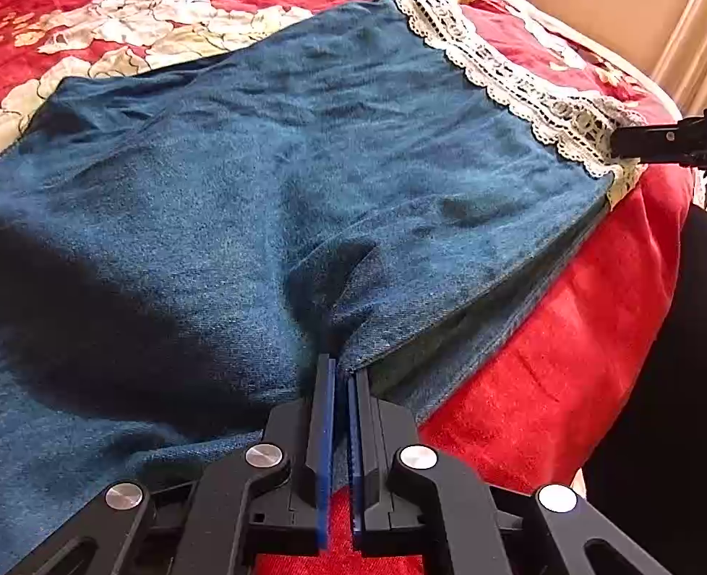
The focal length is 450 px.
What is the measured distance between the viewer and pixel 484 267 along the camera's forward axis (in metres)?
0.154

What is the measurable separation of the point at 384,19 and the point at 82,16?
26.1 centimetres

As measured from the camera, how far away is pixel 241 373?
4.75 inches

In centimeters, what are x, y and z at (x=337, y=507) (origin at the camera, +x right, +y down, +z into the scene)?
(-0.4, 6.8, 12.5)

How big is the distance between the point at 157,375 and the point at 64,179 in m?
0.094

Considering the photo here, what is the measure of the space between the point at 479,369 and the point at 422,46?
0.691 feet

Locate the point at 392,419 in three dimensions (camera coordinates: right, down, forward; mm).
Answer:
(9, 29, 94)

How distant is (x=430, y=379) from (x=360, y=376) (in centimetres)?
4.6

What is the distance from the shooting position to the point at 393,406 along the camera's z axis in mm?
99

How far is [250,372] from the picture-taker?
0.399ft

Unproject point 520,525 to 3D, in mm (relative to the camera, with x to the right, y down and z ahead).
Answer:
(31, 44, 69)

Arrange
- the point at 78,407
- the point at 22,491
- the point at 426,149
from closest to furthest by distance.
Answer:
the point at 22,491
the point at 78,407
the point at 426,149

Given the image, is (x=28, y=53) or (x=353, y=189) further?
(x=28, y=53)

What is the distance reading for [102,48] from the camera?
24.5 cm

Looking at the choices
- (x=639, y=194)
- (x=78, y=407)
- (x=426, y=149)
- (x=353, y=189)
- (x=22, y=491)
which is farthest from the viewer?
(x=639, y=194)

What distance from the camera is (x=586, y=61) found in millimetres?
368

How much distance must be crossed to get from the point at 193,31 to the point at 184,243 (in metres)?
0.233

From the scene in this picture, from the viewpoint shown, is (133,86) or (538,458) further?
(133,86)

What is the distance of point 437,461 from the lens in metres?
0.076

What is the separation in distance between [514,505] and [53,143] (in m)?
0.226

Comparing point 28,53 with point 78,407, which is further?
point 28,53

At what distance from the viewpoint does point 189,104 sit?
0.551 feet

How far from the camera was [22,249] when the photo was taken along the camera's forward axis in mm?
116
